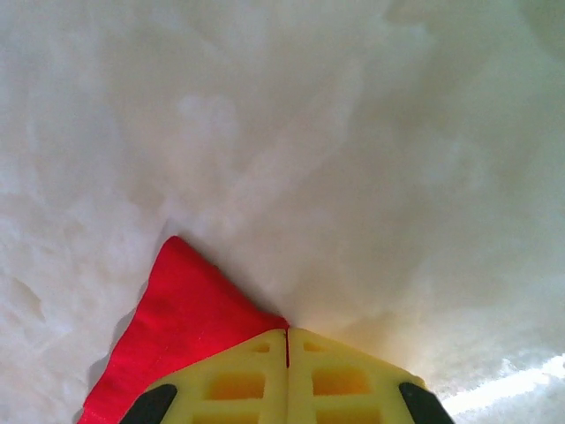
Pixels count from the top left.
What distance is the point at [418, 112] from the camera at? 64 millimeters
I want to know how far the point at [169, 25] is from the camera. 76 millimeters
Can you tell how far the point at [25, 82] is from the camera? 95 millimeters
